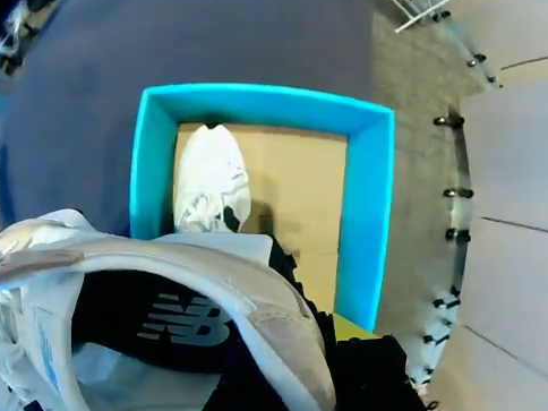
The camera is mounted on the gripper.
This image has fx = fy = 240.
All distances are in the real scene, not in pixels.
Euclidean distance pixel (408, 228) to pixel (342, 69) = 117.8 cm
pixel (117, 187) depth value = 36.0 cm
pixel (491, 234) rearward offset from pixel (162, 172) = 69.1 cm
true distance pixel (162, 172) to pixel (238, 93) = 15.3 cm
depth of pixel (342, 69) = 38.2 cm
